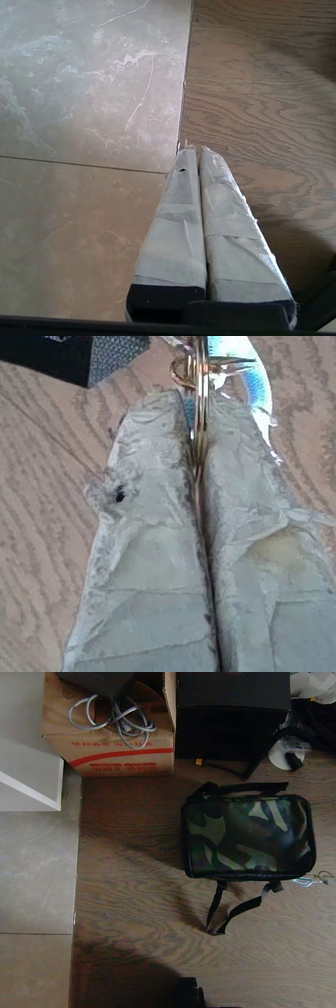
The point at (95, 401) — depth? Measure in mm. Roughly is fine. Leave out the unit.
339
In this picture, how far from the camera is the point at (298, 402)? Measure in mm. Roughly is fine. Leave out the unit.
290
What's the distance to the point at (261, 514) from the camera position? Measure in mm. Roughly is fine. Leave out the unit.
95
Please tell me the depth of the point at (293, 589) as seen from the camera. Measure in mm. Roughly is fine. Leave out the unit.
85
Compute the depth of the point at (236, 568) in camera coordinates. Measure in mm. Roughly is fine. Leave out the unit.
87
